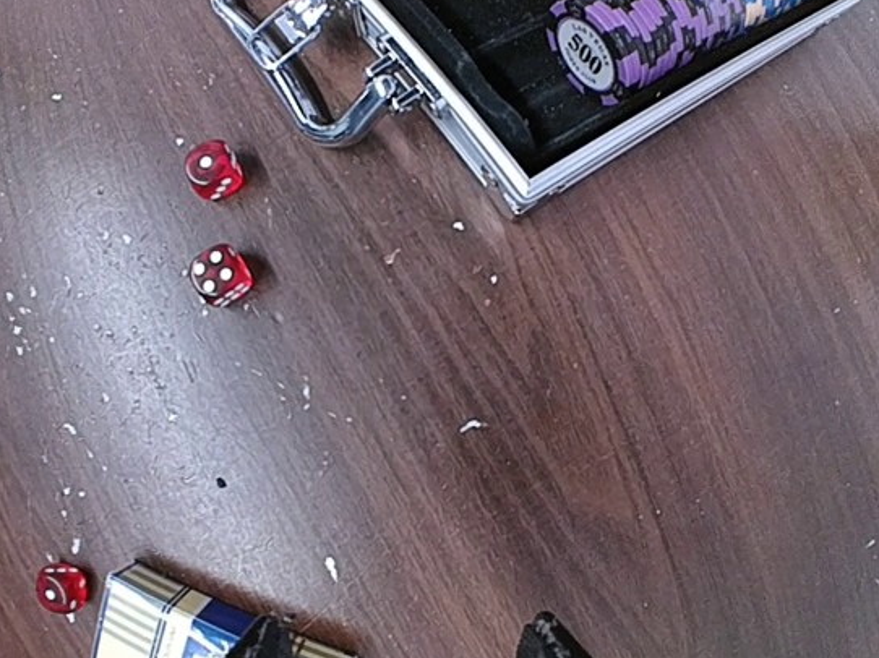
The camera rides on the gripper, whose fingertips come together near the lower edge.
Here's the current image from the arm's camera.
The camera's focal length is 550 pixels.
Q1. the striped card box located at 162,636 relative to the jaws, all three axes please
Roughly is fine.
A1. 3in to the left, 3in down and 2in forward in the gripper frame.

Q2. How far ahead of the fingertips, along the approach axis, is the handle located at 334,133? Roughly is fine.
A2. Around 5in forward.

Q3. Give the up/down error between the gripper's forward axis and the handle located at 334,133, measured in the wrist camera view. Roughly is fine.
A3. Shift 3in up to line up.

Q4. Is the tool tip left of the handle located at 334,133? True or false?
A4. False

